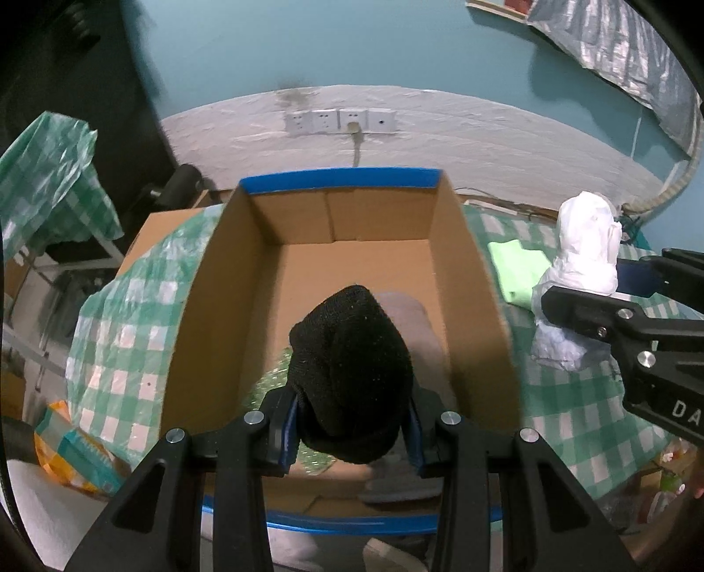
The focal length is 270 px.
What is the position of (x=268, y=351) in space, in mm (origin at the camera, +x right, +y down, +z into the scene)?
(-86, 58, 274)

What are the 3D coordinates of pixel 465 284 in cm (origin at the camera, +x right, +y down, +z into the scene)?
(9.9, -1.1, 21.7)

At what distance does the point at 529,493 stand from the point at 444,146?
2.962ft

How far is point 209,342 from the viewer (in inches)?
8.12

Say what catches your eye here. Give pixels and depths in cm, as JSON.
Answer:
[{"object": "grey cloth", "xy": [416, 326], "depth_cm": 24.6}, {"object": "green checked plastic sheet", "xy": [128, 317], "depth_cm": 29.4}, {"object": "open cardboard box", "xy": [478, 282], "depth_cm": 19.3}, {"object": "black knit hat", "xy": [350, 374], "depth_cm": 8.1}]

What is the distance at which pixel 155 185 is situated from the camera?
736mm

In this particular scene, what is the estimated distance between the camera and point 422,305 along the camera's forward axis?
0.285m

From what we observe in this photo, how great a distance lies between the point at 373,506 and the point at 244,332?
213mm

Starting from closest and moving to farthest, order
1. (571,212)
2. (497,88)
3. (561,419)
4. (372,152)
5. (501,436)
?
(501,436) < (571,212) < (561,419) < (497,88) < (372,152)

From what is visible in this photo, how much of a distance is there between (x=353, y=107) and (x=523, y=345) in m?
0.755

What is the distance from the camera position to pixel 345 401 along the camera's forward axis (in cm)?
8.3

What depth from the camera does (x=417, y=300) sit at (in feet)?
0.928

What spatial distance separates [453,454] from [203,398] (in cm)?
19.6

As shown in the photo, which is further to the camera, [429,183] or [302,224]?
[302,224]

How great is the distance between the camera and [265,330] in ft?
0.939

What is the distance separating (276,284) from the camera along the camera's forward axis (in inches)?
12.54

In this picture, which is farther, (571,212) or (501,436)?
(571,212)

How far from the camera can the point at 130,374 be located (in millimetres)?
261
